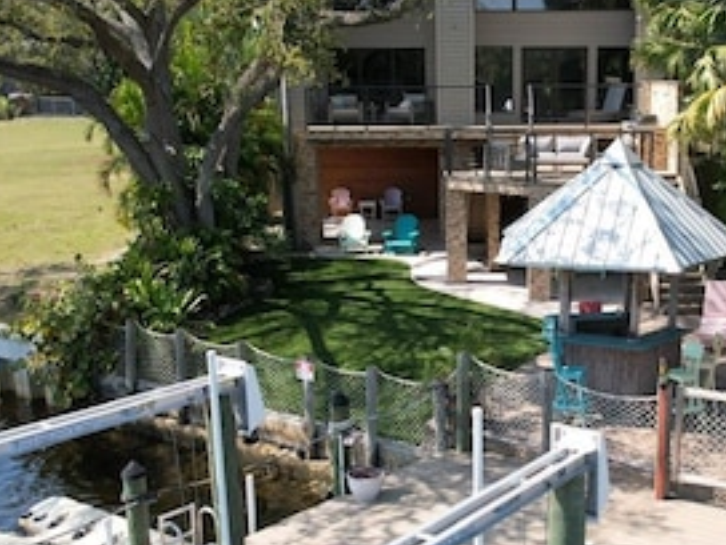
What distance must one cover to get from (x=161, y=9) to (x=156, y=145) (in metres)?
2.73

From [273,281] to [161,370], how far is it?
5143 millimetres

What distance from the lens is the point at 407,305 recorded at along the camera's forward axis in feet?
69.3

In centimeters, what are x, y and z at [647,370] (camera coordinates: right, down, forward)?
(412, 141, 1500)

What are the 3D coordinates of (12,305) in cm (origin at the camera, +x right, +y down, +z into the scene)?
(-750, 76, 2388)

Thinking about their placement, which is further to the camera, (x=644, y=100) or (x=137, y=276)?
(x=644, y=100)

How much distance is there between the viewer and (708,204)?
21291mm

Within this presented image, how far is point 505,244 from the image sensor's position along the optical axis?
15.4 metres

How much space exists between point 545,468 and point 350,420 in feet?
23.6

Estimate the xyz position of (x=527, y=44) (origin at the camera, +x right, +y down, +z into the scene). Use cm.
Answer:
(459, -631, 2955)

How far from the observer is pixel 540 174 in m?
23.1

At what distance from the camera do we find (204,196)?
74.8 ft

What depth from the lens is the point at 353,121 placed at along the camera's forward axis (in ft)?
89.4

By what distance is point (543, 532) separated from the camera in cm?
1214

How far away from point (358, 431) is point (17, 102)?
7207cm

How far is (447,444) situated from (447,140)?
12189 mm

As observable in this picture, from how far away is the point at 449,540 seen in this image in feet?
24.2

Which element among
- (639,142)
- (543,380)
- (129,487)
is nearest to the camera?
(129,487)

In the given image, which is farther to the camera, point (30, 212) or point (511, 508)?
point (30, 212)

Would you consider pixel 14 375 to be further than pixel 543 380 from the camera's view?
Yes

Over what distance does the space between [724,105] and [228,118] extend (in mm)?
10142

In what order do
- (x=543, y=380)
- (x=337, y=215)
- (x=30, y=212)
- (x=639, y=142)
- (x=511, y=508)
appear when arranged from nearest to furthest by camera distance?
(x=511, y=508) → (x=543, y=380) → (x=639, y=142) → (x=337, y=215) → (x=30, y=212)

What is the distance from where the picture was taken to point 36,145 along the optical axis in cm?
5668
